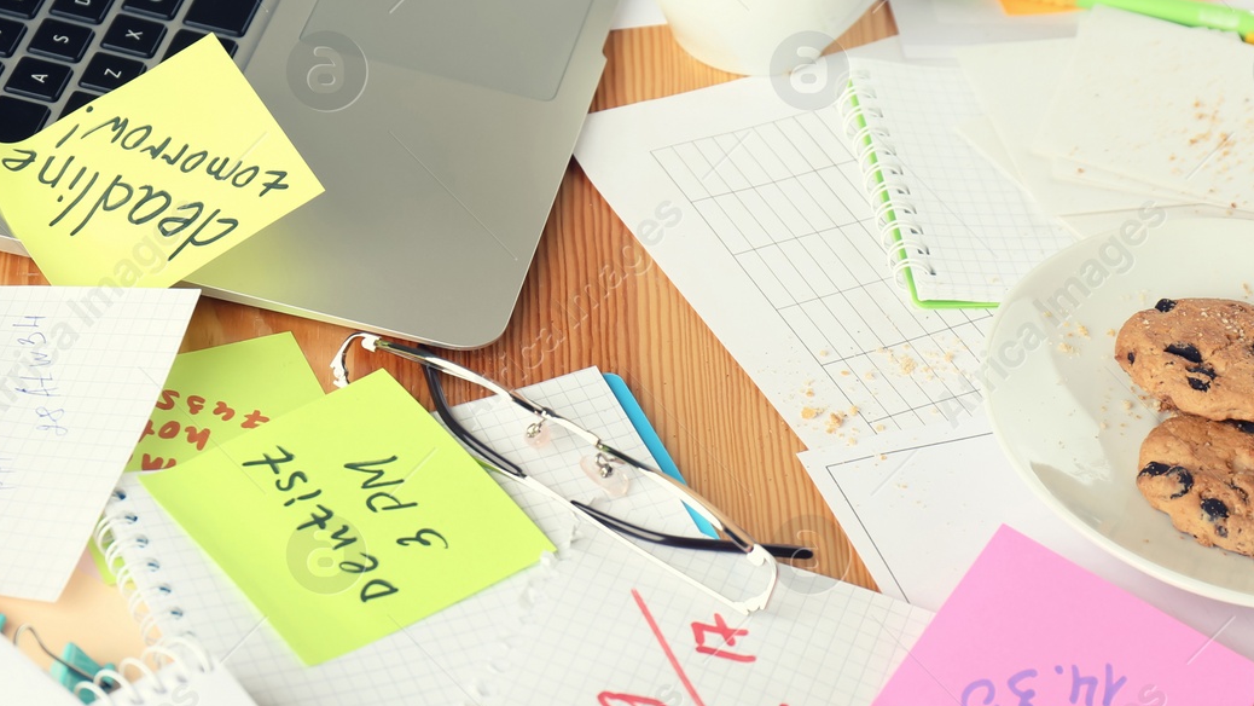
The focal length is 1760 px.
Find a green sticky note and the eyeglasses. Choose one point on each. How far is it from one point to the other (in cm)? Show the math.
Green sticky note: pixel (349, 516), depth ≈ 41.2 cm
Eyeglasses: pixel (597, 468), depth ≈ 42.6 cm
Offset across the image ≈ 5.9 cm
Depth offset = 42.6 - 41.2 = 1.4 cm
Distance = √(offset across the image² + depth offset²) = √(5.9² + 1.4²) = 6.1 cm
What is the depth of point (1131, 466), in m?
0.425
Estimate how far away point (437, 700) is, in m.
0.387
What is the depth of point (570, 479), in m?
0.426
